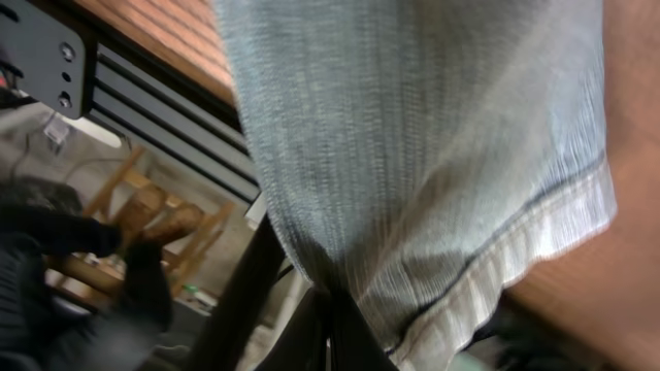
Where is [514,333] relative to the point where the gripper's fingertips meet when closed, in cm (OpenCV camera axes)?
(14.3, 7.9, 15.8)

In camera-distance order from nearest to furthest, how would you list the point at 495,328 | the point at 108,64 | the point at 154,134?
1. the point at 108,64
2. the point at 154,134
3. the point at 495,328

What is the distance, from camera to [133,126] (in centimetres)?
22.8

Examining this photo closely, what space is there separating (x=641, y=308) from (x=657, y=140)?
0.491ft

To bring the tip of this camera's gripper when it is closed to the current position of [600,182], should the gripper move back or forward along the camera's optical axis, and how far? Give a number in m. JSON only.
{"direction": "forward", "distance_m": 0.091}

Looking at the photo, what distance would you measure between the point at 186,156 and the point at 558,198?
0.780 ft

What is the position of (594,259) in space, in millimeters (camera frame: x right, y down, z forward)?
(186, 52, 230)

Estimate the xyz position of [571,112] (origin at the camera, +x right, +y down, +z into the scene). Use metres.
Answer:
(0.125, -0.036, 0.169)

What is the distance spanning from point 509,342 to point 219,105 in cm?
27.2

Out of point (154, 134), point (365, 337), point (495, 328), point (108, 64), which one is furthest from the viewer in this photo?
point (495, 328)

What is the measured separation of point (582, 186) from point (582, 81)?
0.060m

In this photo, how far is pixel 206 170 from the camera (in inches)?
9.31

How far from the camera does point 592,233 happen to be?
0.203 meters

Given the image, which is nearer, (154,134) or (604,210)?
(604,210)

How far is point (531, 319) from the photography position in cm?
25.4

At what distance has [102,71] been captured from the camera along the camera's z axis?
0.209 metres

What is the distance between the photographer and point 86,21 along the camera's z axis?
0.661 ft

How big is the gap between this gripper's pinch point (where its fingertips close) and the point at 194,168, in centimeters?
17.8

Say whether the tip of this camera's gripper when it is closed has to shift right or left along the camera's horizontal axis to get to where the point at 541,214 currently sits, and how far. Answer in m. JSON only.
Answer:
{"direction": "right", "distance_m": 0.127}

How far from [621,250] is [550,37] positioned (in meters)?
0.162

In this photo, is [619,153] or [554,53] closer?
[554,53]

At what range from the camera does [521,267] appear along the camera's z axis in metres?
0.213

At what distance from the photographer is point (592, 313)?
26.1 cm

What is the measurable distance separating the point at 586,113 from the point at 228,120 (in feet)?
0.662

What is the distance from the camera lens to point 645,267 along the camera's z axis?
225mm

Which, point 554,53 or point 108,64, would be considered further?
point 108,64

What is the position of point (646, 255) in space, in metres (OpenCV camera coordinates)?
(0.210, 0.047, 0.218)
